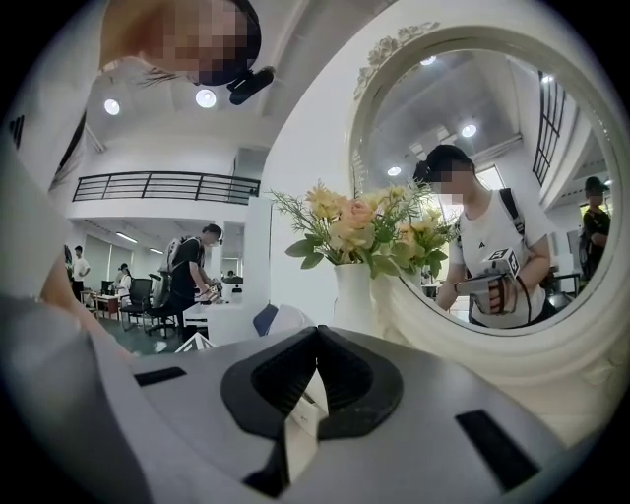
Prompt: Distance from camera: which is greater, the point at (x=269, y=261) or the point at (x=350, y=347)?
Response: the point at (x=269, y=261)

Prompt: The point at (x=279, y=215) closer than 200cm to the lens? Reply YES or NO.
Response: YES

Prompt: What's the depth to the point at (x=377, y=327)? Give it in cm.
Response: 18.8cm

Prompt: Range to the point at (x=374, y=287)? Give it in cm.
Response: 20.8cm

